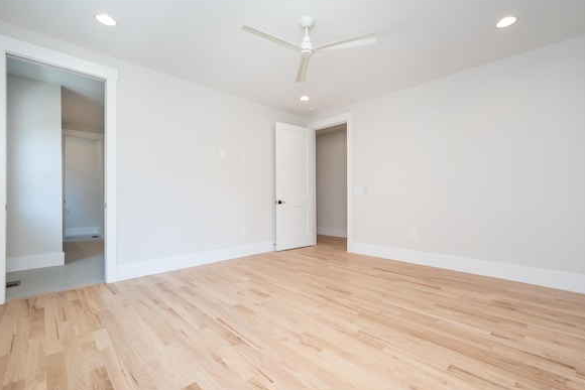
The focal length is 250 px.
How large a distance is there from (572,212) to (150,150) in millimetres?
5040

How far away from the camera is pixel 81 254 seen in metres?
4.80

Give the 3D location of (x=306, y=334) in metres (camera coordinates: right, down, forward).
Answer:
(0.11, 1.05, 1.92)

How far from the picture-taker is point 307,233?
523 centimetres

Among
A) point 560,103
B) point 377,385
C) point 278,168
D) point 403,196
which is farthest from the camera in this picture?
point 278,168

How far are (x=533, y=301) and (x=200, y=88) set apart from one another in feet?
15.9

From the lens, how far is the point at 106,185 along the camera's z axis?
315 centimetres

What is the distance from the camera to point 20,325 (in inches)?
84.3

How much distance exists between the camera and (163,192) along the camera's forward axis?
3.57m

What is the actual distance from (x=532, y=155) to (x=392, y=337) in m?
2.74

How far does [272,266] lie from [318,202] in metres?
3.50

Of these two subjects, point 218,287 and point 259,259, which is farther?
point 259,259

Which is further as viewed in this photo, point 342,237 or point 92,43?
point 342,237

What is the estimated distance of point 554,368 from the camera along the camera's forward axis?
1.47 m

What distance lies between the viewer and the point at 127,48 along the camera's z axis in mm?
2963

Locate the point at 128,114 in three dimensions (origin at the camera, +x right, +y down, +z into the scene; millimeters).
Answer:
(-2070, -1029, 3286)

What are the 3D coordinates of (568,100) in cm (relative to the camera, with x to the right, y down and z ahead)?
(301, -103, 263)

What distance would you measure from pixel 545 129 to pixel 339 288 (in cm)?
296

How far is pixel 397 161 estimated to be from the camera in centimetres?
405

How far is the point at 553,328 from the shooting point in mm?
1917

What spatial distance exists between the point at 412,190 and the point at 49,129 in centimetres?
559

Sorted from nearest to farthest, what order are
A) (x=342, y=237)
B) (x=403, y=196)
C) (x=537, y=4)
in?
(x=537, y=4)
(x=403, y=196)
(x=342, y=237)

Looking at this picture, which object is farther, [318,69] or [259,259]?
[259,259]
